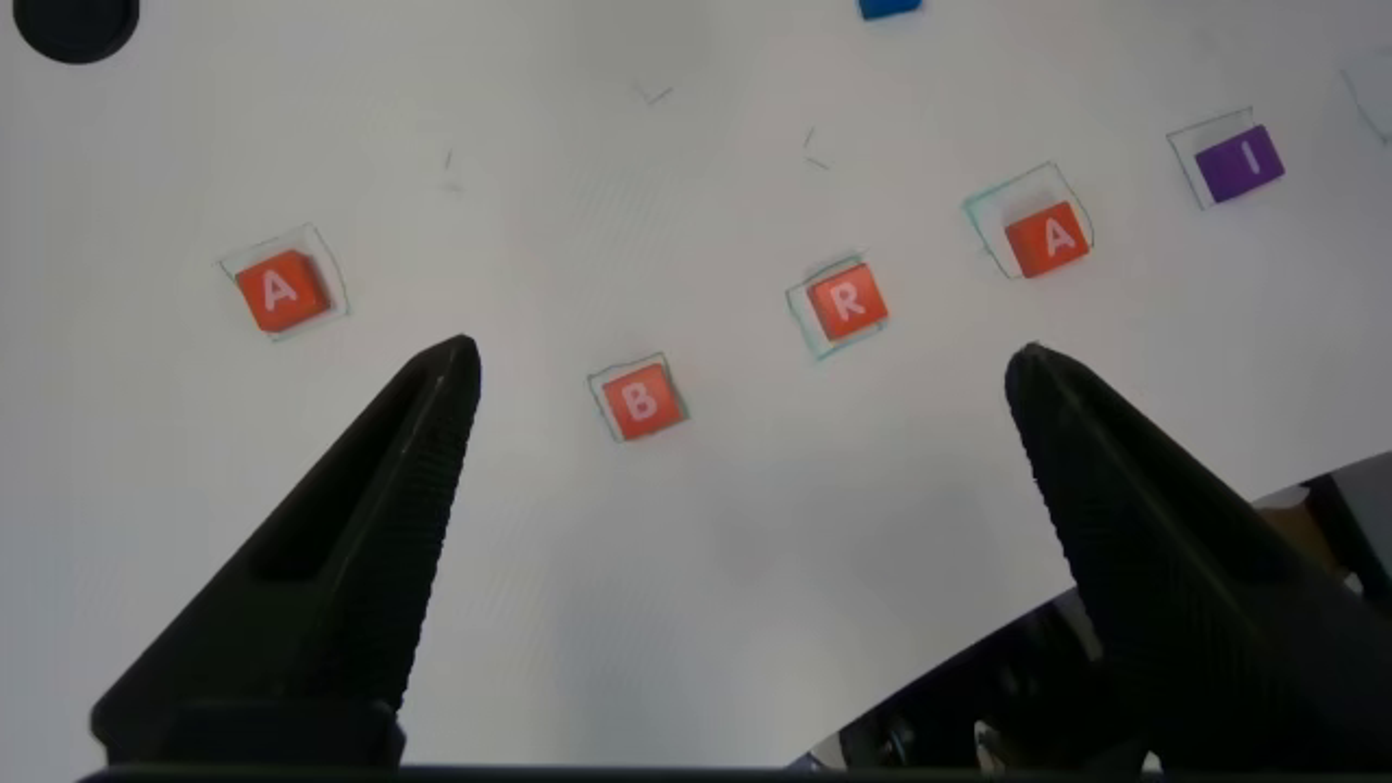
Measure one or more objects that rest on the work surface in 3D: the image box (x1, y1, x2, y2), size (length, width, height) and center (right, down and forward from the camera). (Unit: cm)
- orange letter block: [237, 250, 331, 333]; [3.3, 3.2, 1.6]; [-19.6, -4.7, 33.3] cm
- orange letter block: [1007, 202, 1090, 278]; [3.3, 2.9, 1.6]; [17.9, -7.7, 36.5] cm
- purple letter block: [1194, 126, 1285, 202]; [3.2, 2.9, 1.6]; [28.8, -12.0, 37.6] cm

